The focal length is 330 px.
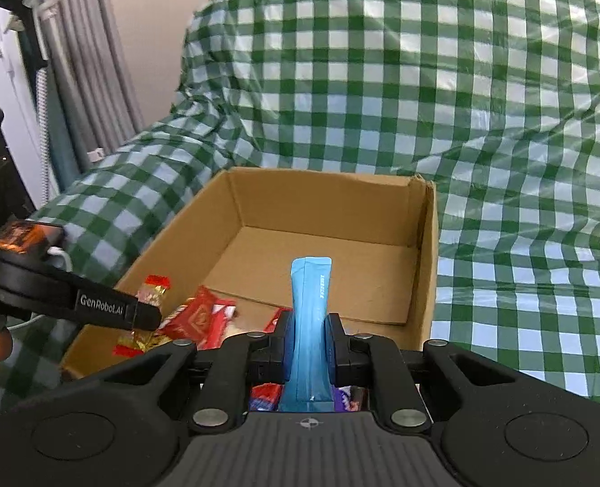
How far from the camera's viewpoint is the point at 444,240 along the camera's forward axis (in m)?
0.449

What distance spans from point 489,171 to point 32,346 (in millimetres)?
636

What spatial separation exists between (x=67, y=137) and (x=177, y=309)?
66.8cm

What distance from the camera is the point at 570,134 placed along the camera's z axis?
0.375 meters

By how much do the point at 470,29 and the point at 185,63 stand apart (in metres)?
0.539

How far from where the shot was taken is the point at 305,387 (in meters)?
0.105

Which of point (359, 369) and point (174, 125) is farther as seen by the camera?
point (174, 125)

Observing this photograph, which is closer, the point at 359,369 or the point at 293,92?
the point at 359,369

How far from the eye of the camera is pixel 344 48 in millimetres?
484

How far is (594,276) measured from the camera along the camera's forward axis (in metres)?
0.341

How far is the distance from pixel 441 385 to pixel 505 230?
0.439 meters

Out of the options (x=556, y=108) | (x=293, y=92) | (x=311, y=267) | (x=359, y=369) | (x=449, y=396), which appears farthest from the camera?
(x=293, y=92)

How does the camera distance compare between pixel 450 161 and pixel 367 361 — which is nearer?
pixel 367 361

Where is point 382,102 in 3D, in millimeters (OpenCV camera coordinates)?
(132, -229, 500)

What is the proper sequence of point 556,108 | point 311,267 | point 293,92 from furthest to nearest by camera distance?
point 293,92, point 556,108, point 311,267

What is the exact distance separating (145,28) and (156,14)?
5.9 centimetres

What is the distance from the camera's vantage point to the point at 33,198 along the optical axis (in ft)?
2.768

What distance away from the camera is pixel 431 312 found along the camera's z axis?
22.8 cm

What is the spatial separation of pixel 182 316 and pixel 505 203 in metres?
0.466

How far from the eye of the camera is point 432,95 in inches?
18.22

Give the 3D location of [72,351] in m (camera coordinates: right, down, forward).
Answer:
(-0.200, 0.094, 0.234)

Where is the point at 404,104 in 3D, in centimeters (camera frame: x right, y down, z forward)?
(16.5, -22.4, 48.7)

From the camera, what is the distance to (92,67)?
27.71 inches
